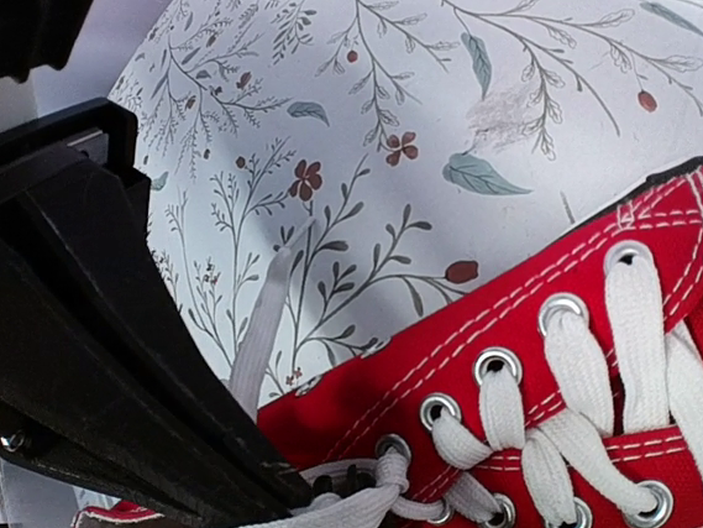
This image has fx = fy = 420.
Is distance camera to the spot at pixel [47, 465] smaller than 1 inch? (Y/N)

N

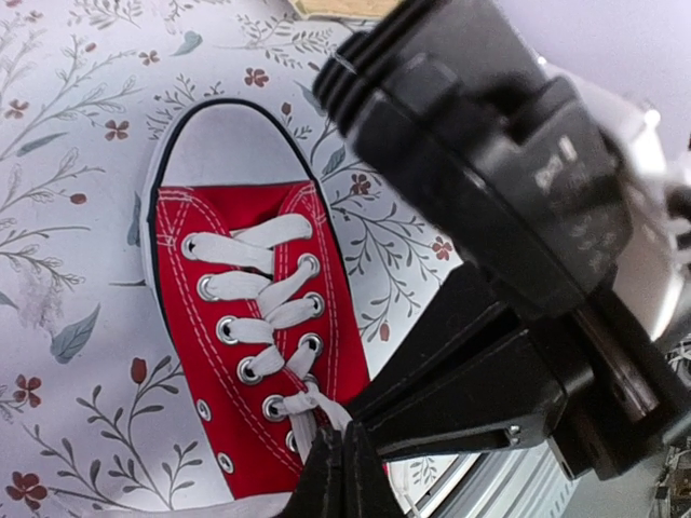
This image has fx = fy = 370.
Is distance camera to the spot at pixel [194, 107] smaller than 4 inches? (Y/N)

N

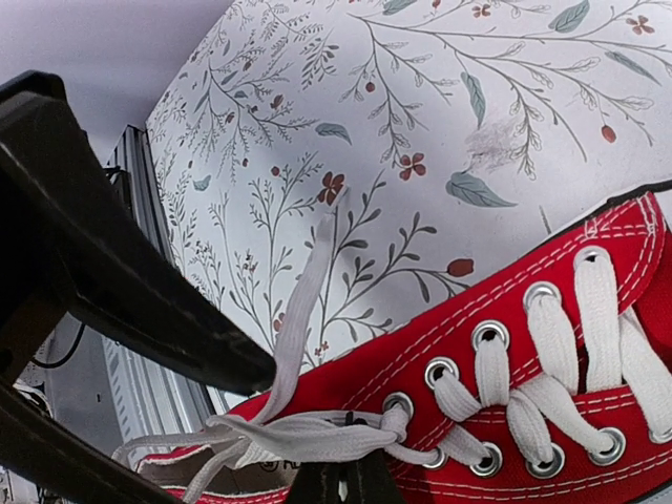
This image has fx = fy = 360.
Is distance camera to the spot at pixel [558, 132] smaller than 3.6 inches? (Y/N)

N

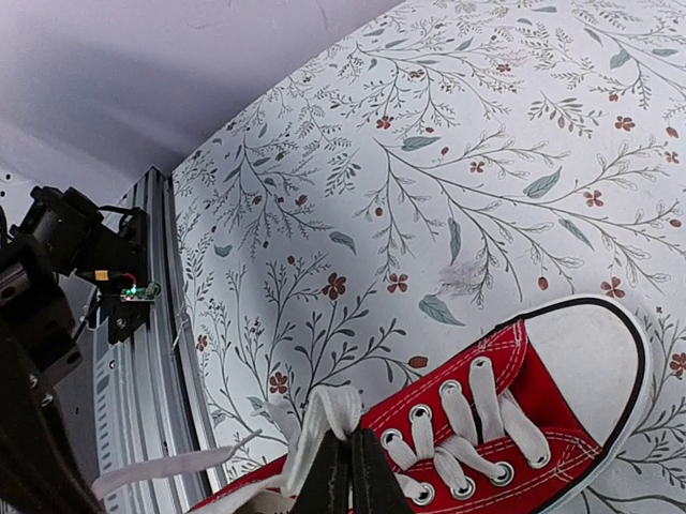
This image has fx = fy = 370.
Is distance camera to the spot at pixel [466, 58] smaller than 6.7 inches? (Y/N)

N

